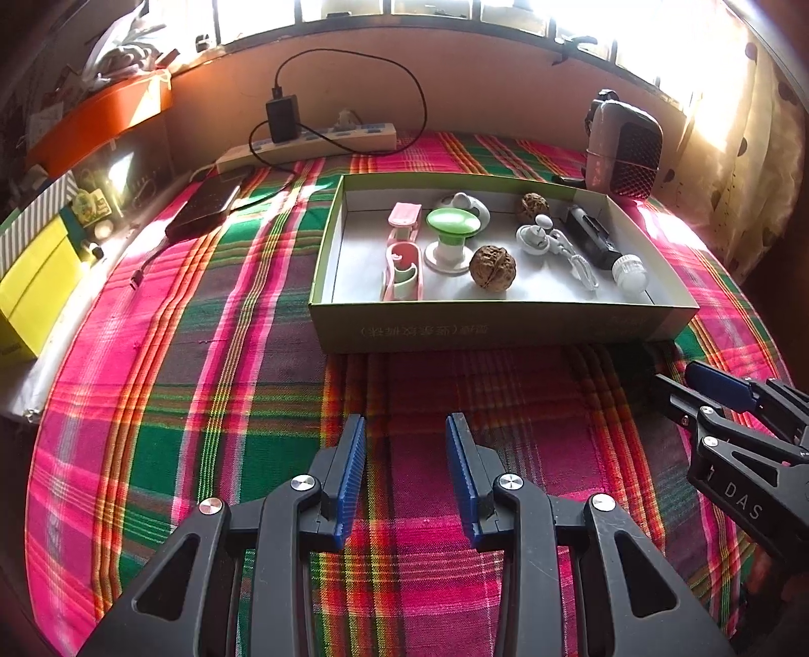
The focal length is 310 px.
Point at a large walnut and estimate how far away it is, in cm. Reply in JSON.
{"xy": [492, 268], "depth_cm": 16.5}
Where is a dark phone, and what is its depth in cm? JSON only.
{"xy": [209, 206], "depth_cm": 24.6}
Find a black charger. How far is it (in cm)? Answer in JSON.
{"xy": [281, 119], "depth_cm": 31.4}
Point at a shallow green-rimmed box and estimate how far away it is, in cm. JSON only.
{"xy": [496, 330], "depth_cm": 14.2}
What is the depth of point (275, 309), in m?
0.174
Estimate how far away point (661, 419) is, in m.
0.129
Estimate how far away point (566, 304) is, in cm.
13.0
